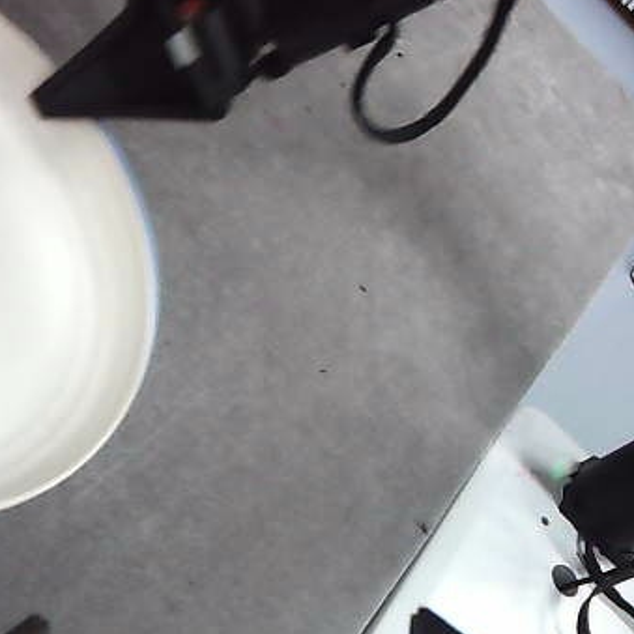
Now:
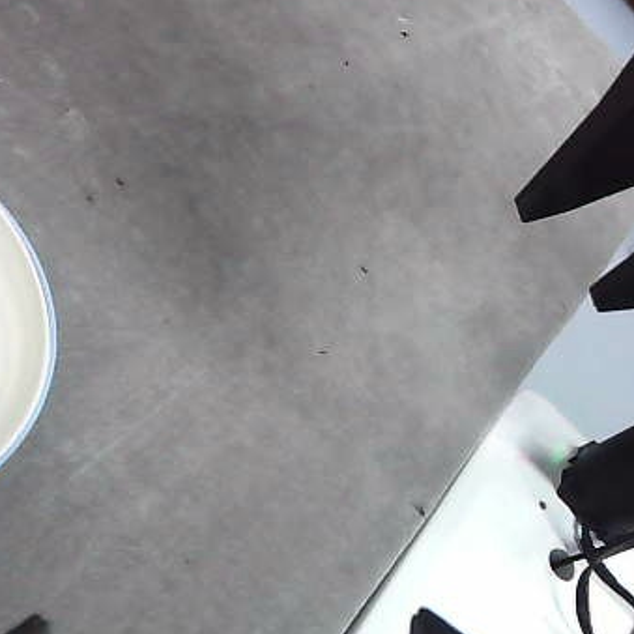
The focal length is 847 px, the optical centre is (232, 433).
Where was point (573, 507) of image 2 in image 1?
[574, 522]
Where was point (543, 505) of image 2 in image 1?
[545, 521]
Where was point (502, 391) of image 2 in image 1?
[502, 408]
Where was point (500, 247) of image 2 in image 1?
[498, 264]
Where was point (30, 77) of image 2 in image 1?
hidden
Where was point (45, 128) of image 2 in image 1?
hidden
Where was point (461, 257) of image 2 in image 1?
[459, 274]
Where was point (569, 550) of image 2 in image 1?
[572, 567]
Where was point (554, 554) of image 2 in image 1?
[557, 571]
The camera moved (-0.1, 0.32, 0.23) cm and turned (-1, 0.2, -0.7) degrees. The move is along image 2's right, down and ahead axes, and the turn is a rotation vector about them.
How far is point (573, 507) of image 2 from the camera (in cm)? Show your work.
In image 1: (574, 522)
Lens distortion: small
With the camera's turn undone = (574, 522) rotated by (1, -0.2, 0.7) degrees = (569, 511)
Parallax in x = 569 − 573 = -4 px, too small to triangulate
Depth ≈ 53.8 cm
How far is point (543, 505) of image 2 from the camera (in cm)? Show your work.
In image 1: (545, 521)
Lens distortion: small
With the camera's turn undone = (545, 521) rotated by (1, -0.2, 0.7) degrees = (540, 510)
Parallax in y = 510 − 505 = 5 px, too small to triangulate
Depth ≈ 53.2 cm
